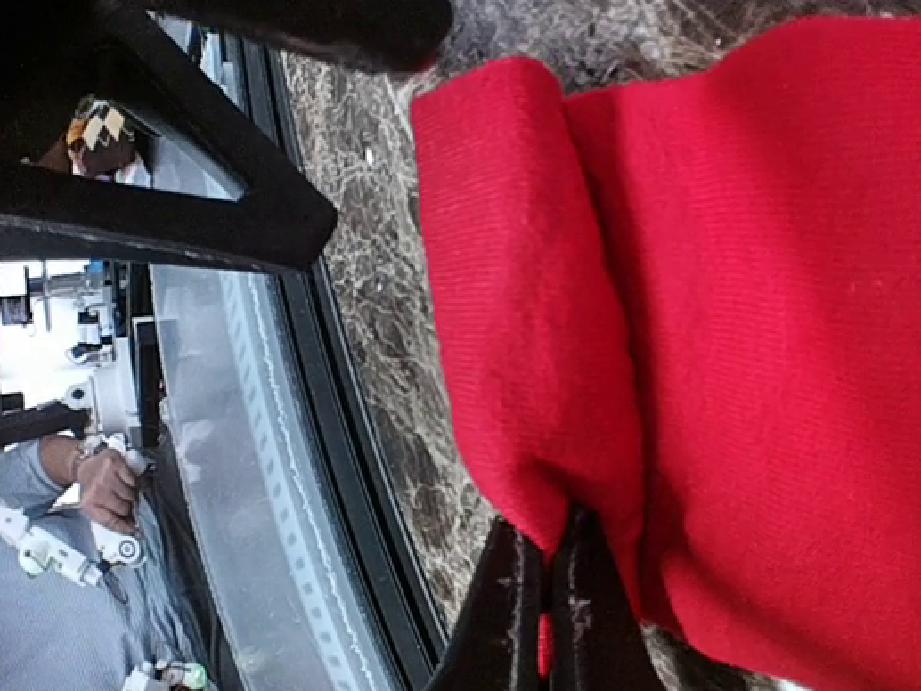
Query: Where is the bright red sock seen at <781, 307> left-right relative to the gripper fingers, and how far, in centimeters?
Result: That's 2.5 centimeters right.
